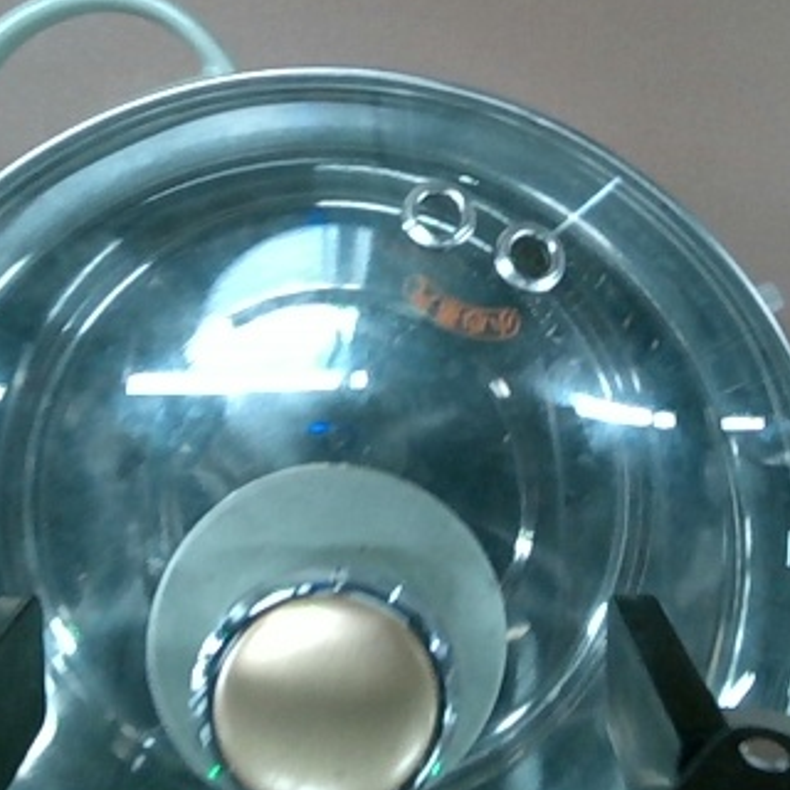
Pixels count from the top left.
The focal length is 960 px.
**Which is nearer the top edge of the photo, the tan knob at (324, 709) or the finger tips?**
The finger tips

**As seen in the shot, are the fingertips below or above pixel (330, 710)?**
Above

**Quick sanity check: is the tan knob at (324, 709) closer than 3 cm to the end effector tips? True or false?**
True

